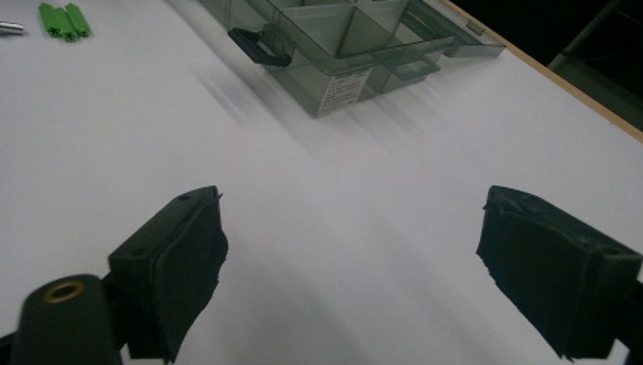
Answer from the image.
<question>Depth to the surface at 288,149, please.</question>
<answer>The depth is 17.7 centimeters.</answer>
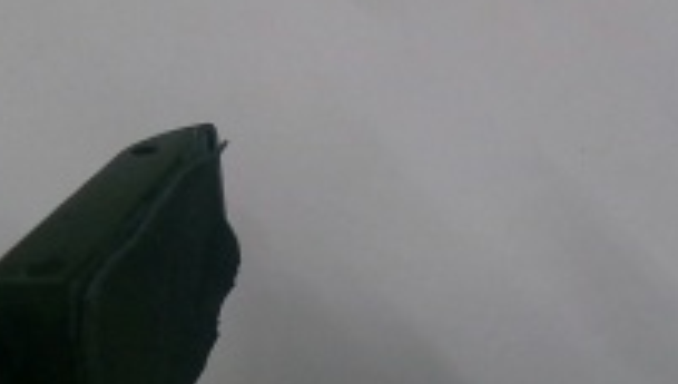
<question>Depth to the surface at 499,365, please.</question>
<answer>The depth is 13.3 centimeters.</answer>
